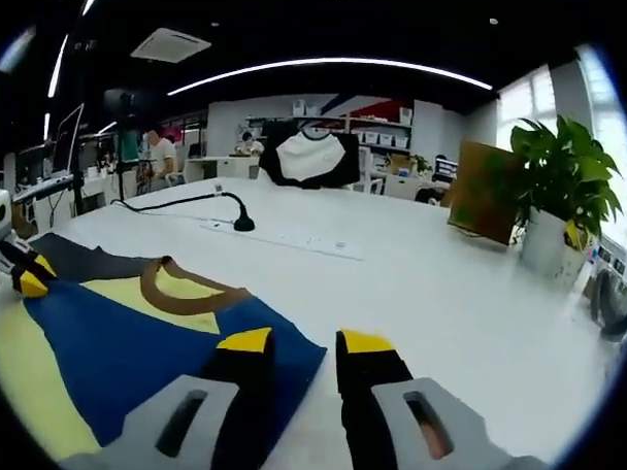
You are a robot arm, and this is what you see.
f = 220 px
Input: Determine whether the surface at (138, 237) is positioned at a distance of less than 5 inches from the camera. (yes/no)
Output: no
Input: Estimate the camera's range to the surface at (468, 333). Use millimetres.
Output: It's roughly 159 millimetres from the lens.
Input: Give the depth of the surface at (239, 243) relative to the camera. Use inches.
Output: The depth is 12.2 inches.
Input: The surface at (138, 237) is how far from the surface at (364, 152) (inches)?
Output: Straight line: 81.6 inches.
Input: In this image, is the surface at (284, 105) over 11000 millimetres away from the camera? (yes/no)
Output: no
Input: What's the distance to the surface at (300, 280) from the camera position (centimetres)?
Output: Estimated at 23.7 centimetres.
